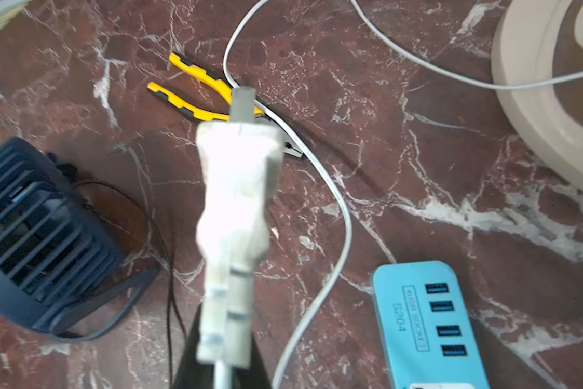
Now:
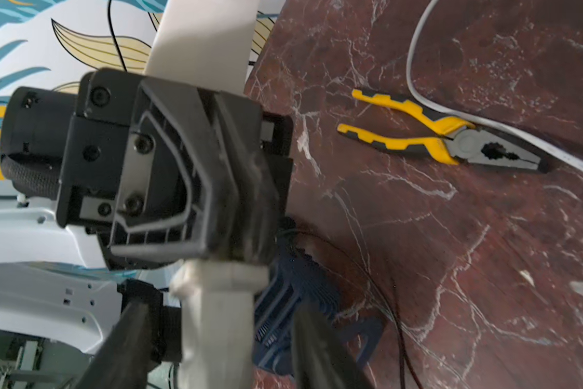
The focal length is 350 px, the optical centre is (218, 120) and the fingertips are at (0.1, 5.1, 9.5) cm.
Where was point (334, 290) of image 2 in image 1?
[113, 241]
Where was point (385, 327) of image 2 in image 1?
[158, 274]
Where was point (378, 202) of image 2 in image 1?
[172, 163]
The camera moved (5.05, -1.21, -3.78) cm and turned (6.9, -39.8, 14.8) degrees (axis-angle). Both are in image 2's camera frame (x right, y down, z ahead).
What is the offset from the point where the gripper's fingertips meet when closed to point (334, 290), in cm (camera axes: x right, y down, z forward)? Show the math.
Same point in image 1: (113, 241)
Lens distortion: small
With the camera's turn undone = (113, 241) rotated by (-6.9, 39.8, -14.8) degrees = (414, 294)
Parallax in x = 414 - 334 = 80 px
Pixels from centre = 414 - 218 = 196 px
Depth = (focal length · move right - pixels from centre · move ahead) / parallax = (350 · 5.05 - 196 · (-3.78)) / 80 = (1767.5 - (-740.88)) / 80 = 2508.38 / 80 = 31.4 cm
Right of the camera ≈ 10.4 cm
Down from the camera ≈ 14.2 cm
From the fingertips = (right, down, depth) - fingertips = (10.4, 14.2, 31.4) - (0.1, 5.1, 9.5) = (10.3, 9.1, 21.9) cm
Between the fingers? no
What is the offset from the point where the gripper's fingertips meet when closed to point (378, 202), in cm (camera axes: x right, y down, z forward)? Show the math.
Same point in image 1: (172, 163)
Lens distortion: small
With the camera's turn undone = (172, 163) rotated by (-6.9, 39.8, -14.8) degrees = (463, 196)
Parallax in x = 463 - 378 = 85 px
Pixels from centre = 463 - 218 = 245 px
Depth = (focal length · move right - pixels from centre · move ahead) / parallax = (350 · 5.05 - 245 · (-3.78)) / 85 = (1767.5 - (-926.1)) / 85 = 2693.6 / 85 = 31.7 cm
Right of the camera ≈ 14.5 cm
Down from the camera ≈ 7.0 cm
From the fingertips = (right, down, depth) - fingertips = (14.5, 7.0, 31.7) - (0.1, 5.1, 9.5) = (14.4, 1.9, 22.2) cm
Between the fingers? no
